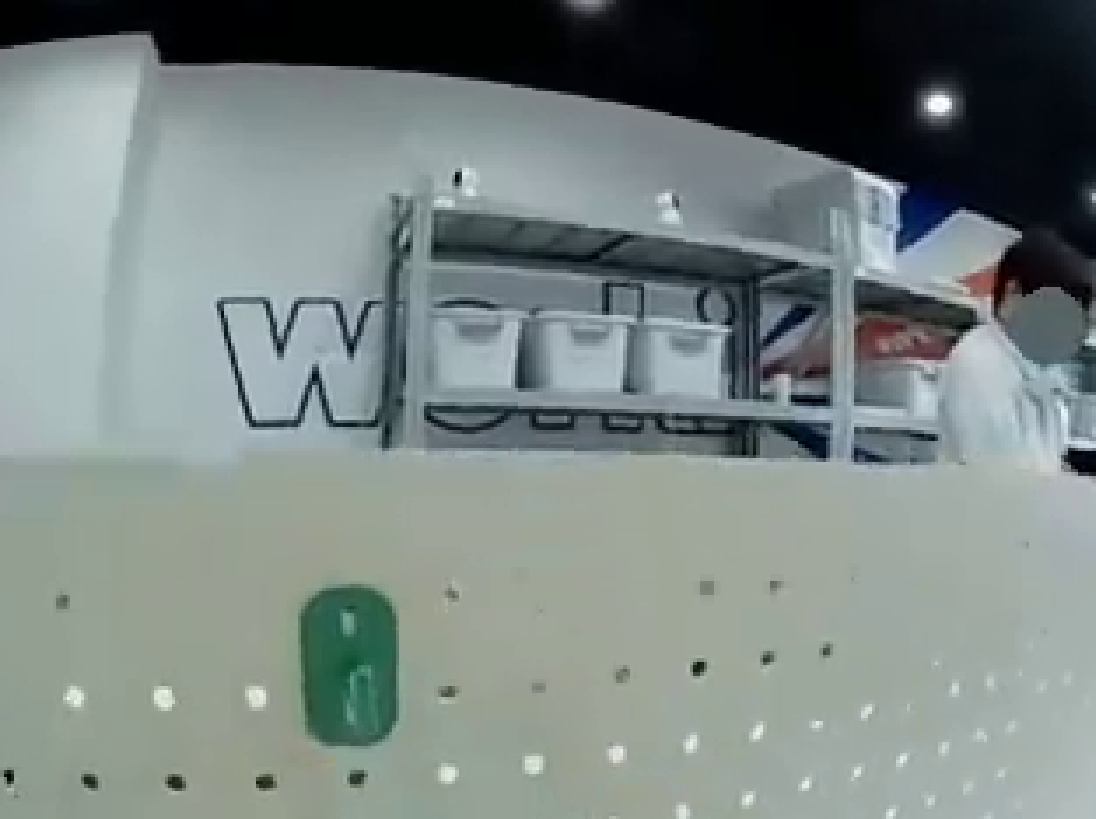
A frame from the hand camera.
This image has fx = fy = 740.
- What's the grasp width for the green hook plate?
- 0.026 meters
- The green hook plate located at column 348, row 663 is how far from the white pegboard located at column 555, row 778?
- 0.072 meters
